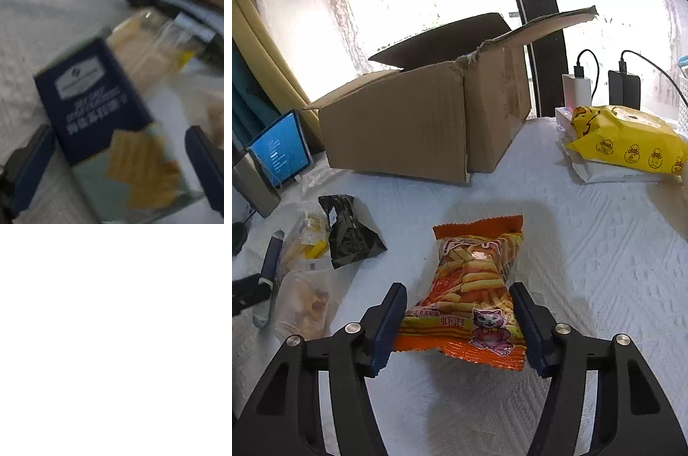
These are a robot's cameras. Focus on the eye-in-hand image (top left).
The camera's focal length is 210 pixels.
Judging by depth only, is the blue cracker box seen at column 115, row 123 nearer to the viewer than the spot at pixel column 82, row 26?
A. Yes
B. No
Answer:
A.
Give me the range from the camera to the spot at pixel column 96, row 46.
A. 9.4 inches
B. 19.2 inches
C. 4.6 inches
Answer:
C.
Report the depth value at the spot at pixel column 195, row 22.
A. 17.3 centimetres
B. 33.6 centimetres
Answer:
A.
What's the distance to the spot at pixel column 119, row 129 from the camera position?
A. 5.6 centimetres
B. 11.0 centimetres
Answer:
B.
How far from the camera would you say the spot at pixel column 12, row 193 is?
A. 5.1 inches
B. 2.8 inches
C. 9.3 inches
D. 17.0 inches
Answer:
B.
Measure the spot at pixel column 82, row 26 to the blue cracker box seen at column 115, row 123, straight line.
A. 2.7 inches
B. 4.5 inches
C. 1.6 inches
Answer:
B.
